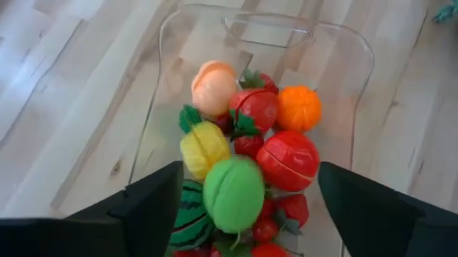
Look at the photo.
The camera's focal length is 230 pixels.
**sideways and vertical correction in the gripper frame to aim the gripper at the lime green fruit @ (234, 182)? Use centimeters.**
The gripper should go 0.8cm to the left and 4.7cm down.

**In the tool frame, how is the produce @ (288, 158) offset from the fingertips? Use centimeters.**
In the end effector's frame, the offset from the fingertips to the produce @ (288, 158) is 4.1cm to the right, 3.8cm down and 8.9cm forward.

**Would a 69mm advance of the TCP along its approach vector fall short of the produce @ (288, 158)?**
yes

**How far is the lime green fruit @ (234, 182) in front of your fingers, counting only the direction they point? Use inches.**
About 2.5in along the axis.

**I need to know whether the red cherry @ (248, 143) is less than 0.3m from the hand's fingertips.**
yes

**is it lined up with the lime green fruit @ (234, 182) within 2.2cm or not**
no

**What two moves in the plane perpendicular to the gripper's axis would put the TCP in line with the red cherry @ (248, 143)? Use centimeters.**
The sideways and vertical offset from the gripper's axis to the red cherry @ (248, 143) is 0.7cm to the right and 3.4cm down.

